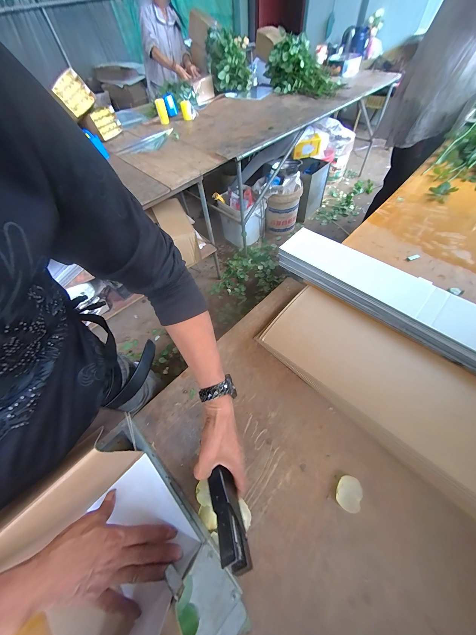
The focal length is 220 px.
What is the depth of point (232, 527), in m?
0.278
